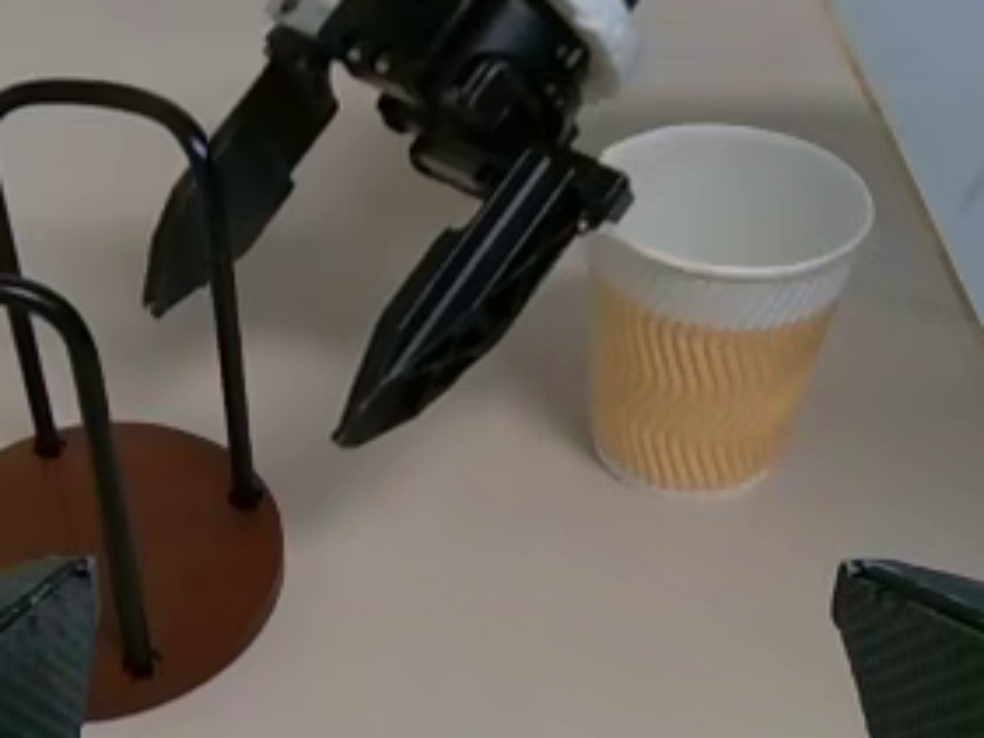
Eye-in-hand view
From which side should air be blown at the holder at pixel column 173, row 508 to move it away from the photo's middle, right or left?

Right.

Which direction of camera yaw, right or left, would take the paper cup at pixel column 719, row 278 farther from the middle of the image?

Left.

